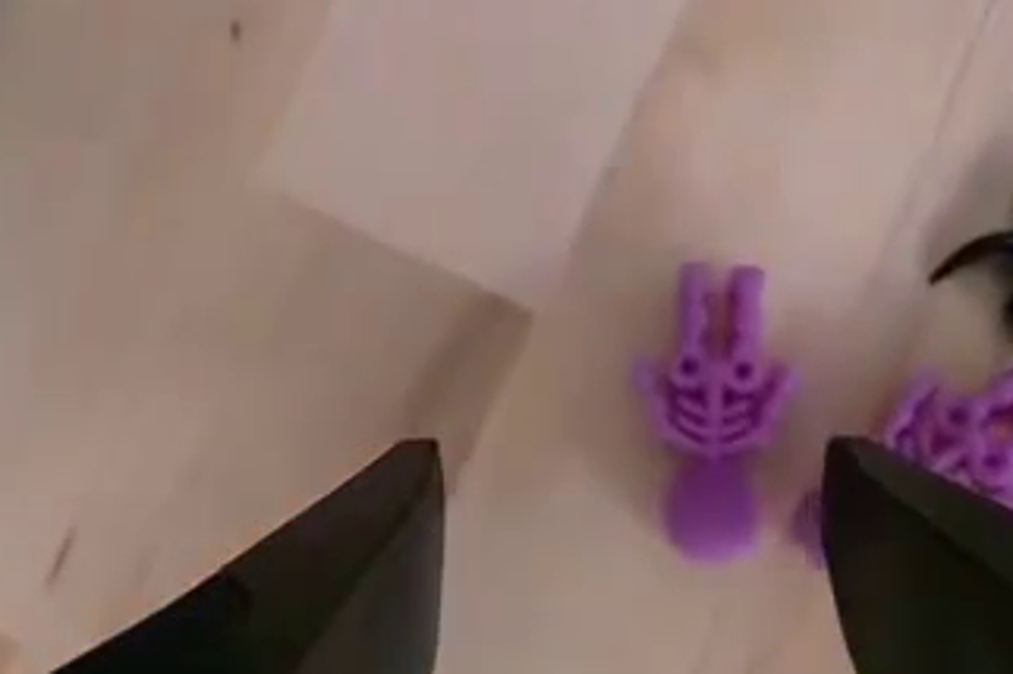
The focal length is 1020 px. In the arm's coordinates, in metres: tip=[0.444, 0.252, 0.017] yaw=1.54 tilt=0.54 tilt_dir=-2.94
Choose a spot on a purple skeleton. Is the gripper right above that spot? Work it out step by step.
Purple skeleton: at (715, 407)
Going straight down, the gripper lands at: (655, 476)
Offset right in the picture ≈ 0.008 m
Offset up in the picture ≈ 0.008 m
Picture right, in the arm's axes = (cos(yaw), sin(yaw)) = (cos(1.54), sin(1.54)) = (0.031, 1.000)
Picture up, in the arm's axes = (-sin(yaw), cos(yaw)) = (-1.000, 0.031)
Move = offset right × picture right + offset up × picture up = 0.008 × (0.031, 1.000) + 0.008 × (-1.000, 0.031) = (-0.008, 0.008) m
Target = tip + move = (0.444, 0.252) + (-0.008, 0.008) = (0.436, 0.260) m
Length of the move = √((-0.008)² + 0.008²) = 0.011 m
Lined up (within 0.02 m)? 0.011 < 0.02, so yes
